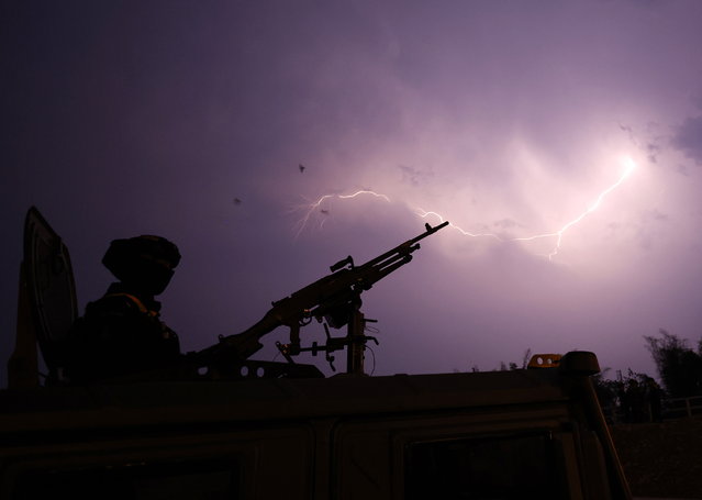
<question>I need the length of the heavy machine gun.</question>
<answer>I'd guess 1.16 m.</answer>
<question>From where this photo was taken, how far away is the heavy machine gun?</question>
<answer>Roughly 2.44 m from the viewpoint.</answer>
